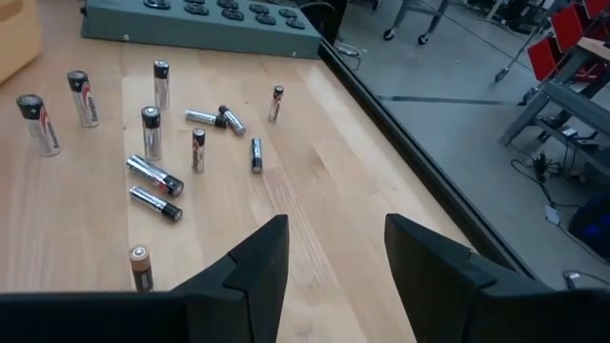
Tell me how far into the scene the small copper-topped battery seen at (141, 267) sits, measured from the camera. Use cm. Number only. 17.6
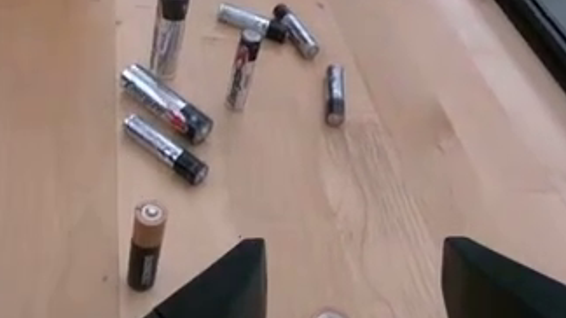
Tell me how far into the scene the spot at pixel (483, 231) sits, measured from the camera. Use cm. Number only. 27.7
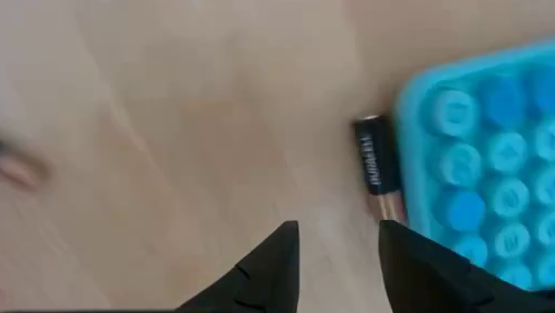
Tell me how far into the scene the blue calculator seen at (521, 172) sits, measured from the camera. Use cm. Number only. 12.7
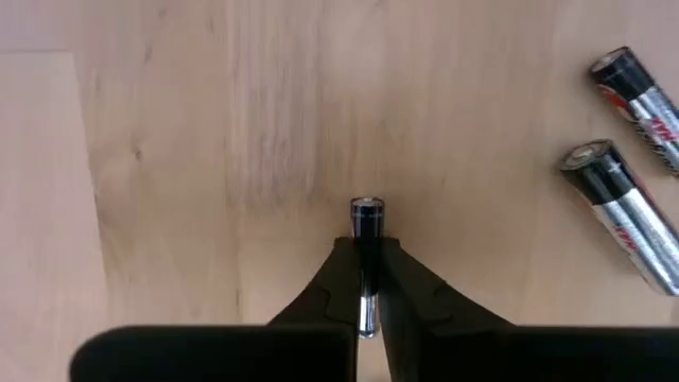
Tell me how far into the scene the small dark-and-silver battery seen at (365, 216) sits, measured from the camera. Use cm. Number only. 10.1
